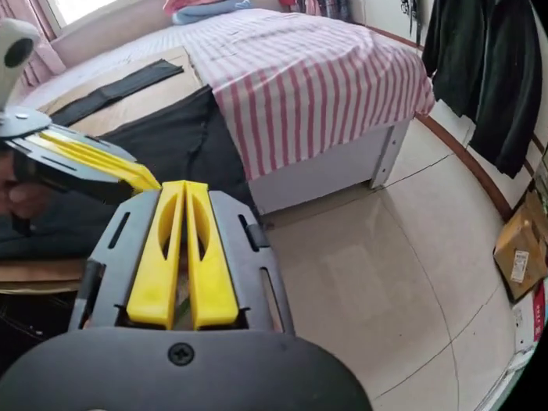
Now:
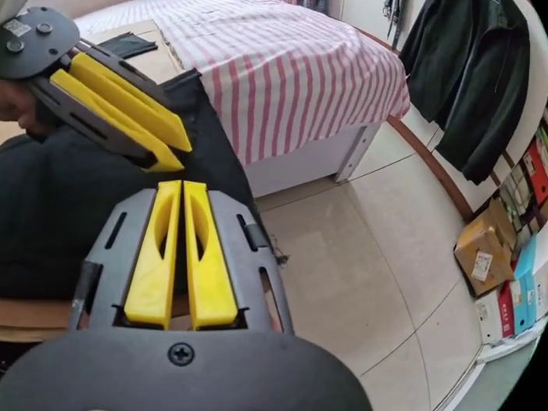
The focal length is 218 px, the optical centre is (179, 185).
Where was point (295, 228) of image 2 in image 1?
[329, 238]
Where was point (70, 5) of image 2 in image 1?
[109, 36]
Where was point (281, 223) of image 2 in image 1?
[315, 234]
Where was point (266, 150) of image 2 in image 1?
[289, 156]
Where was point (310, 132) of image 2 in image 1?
[333, 137]
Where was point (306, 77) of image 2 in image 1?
[319, 83]
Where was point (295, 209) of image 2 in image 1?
[329, 219]
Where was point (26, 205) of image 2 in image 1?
[72, 194]
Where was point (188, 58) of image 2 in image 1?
[210, 77]
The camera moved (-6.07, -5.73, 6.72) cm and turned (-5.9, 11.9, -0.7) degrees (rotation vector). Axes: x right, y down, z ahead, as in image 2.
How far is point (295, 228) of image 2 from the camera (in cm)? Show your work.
Match in image 1: (329, 238)
Lens distortion: too large to triangulate
Depth ≈ 111.9 cm
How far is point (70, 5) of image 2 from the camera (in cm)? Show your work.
Match in image 1: (109, 36)
Lens distortion: too large to triangulate
Depth ≈ 224.9 cm
